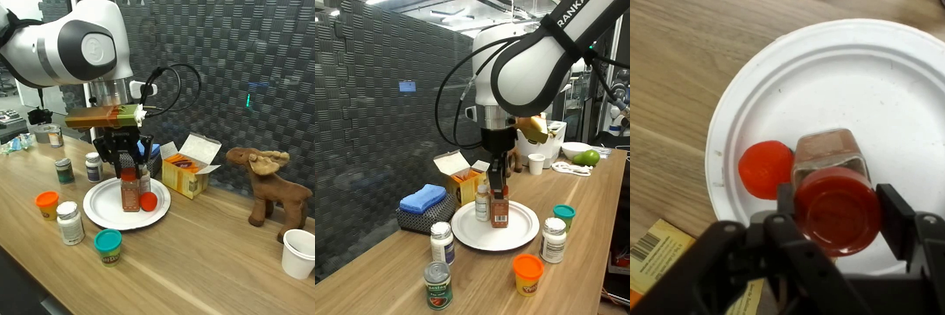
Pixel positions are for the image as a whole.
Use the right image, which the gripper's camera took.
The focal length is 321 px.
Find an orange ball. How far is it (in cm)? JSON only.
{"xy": [766, 169], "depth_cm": 22.4}
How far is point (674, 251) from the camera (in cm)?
26.4
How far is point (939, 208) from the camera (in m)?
0.26
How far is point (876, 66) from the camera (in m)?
0.23
